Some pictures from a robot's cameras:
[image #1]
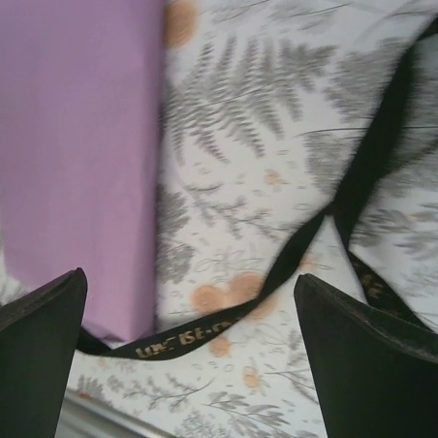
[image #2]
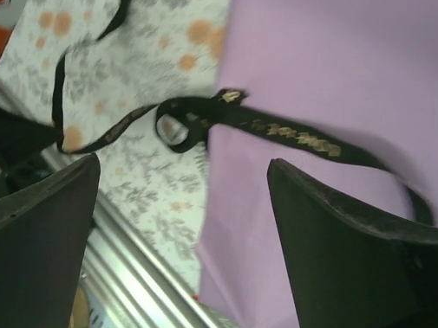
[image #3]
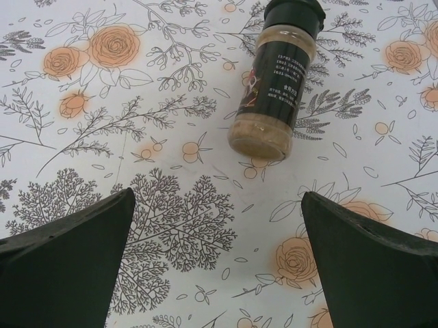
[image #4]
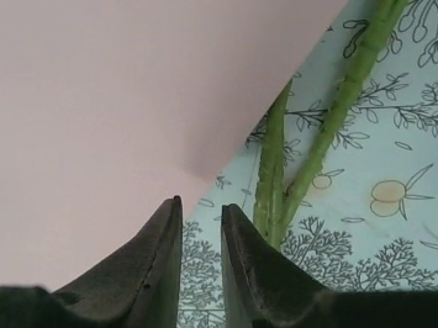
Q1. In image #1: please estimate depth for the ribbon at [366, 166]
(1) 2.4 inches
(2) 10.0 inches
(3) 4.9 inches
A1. (2) 10.0 inches

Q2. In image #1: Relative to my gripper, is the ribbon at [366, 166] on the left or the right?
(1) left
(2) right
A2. (2) right

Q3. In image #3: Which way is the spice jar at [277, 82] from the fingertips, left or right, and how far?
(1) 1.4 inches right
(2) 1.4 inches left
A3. (1) 1.4 inches right

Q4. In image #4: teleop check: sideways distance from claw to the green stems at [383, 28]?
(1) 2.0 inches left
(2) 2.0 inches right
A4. (2) 2.0 inches right

